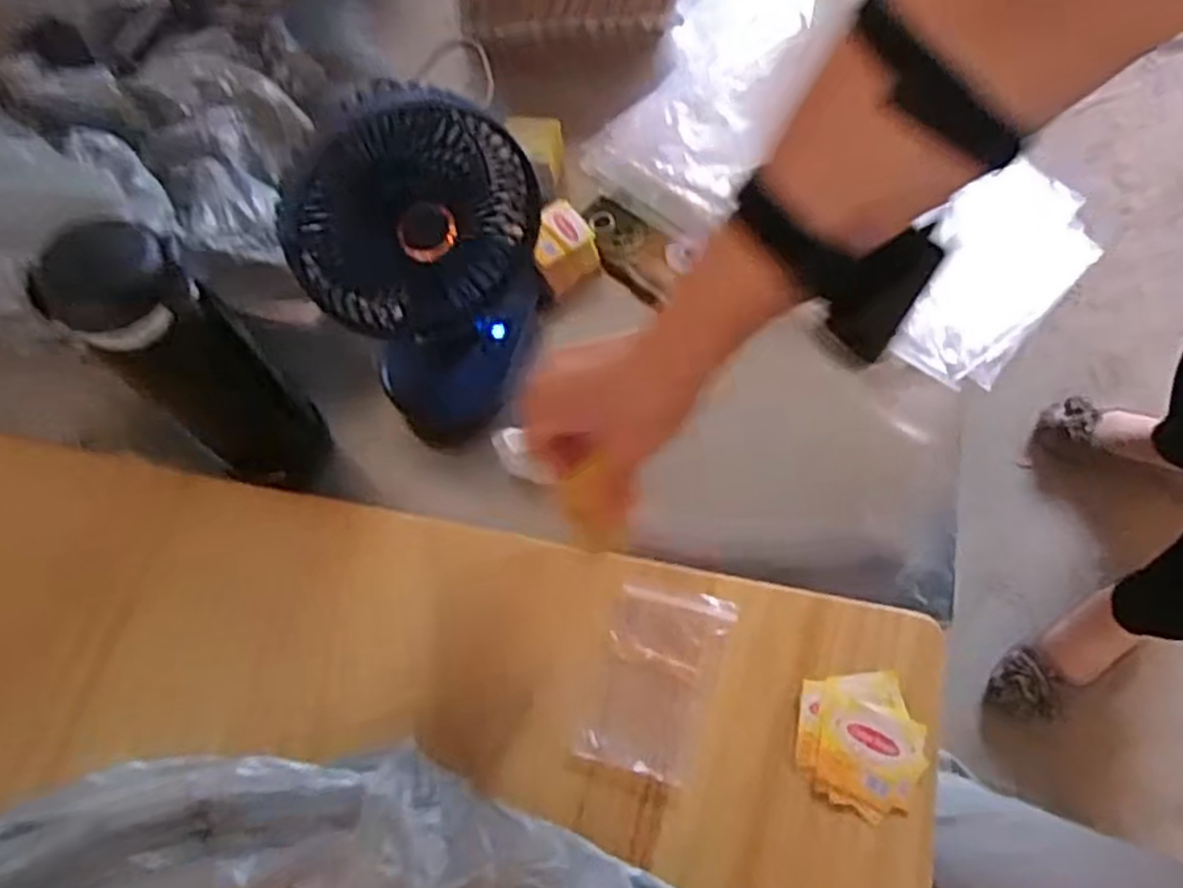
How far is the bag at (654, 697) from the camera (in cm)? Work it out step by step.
Opposite edges: (681, 591), (621, 773)
Actual size ≈ 10.5 cm
Size in pixels = √((681 - 621)² + (773 - 591)²) = 192 px
Focal length ≈ 830 px
Distance = focal length · actual size / size in pixels = 830 · 10.5 / 192 = 45.4 cm
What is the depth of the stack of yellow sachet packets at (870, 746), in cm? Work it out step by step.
Opposite edges: (870, 671), (870, 821)
Actual size ≈ 7.9 cm
Size in pixels = 821 - 671 = 150 px
Distance = focal length · actual size / size in pixels = 830 · 7.9 / 150 = 43.7 cm
